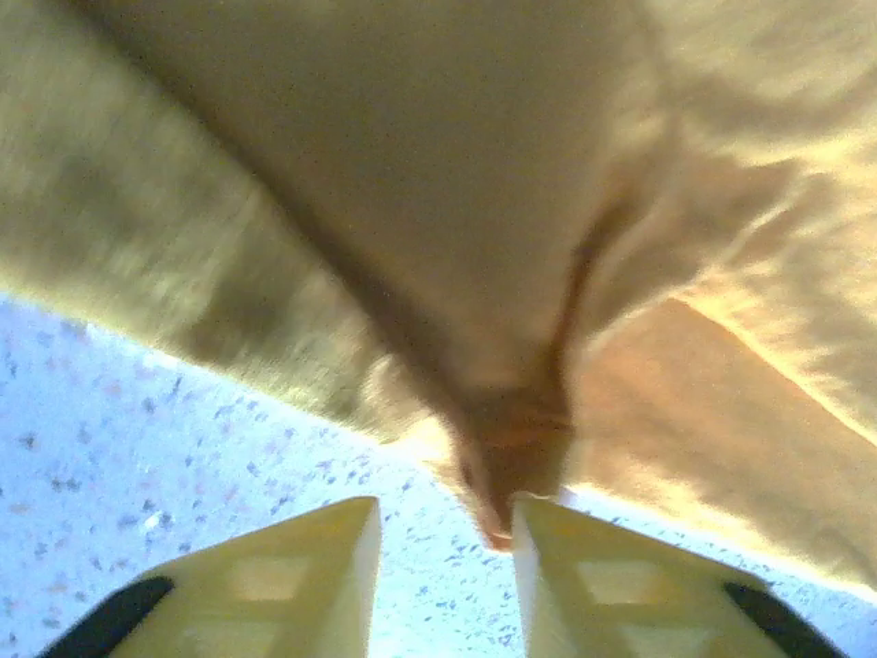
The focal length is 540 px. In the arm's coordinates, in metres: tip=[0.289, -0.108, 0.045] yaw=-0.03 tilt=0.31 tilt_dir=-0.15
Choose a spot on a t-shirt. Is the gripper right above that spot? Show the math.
T-shirt: at (514, 439)
Spot straight below the gripper: (428, 479)
Gap right in the image ≈ 0.018 m
Gap up in the image ≈ 0.004 m
Image right, in the arm's axes = (cos(yaw), sin(yaw)) = (cos(-0.03), sin(-0.03)) = (1.000, -0.030)
Image up, in the arm's axes = (-sin(yaw), cos(yaw)) = (0.030, 1.000)
Move = gap right × image right + gap up × image up = 0.018 × (1.000, -0.030) + 0.004 × (0.030, 1.000) = (0.018, 0.003) m
Goal = tip + move = (0.289, -0.108) + (0.018, 0.003) = (0.307, -0.105) m
Distance to move = √(0.018² + 0.003²) = 0.018 m
Lined up (within 0.02 m)? 0.018 < 0.02, so yes
